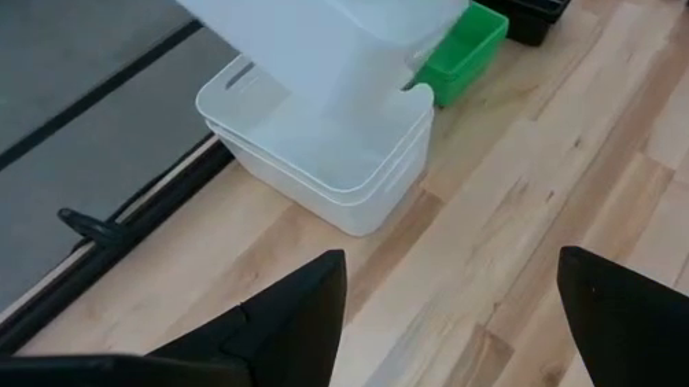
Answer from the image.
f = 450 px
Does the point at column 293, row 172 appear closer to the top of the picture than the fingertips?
Yes.
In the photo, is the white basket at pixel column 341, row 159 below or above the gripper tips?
Above.
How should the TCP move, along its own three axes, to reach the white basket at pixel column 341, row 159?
89 mm to the left; 81 mm down; 382 mm forward.
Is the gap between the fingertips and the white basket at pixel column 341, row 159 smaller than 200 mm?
No.
